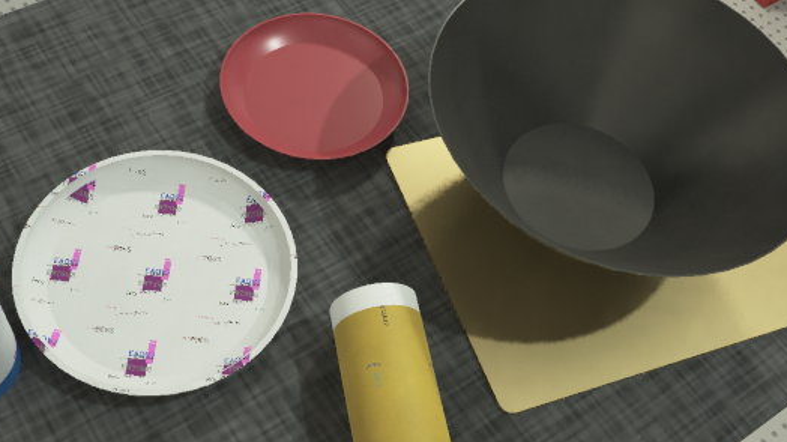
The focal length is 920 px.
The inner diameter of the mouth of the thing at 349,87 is 13.7 cm.
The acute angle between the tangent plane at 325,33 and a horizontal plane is 36°.
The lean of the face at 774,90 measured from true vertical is 34°.
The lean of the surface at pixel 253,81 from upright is 89°.
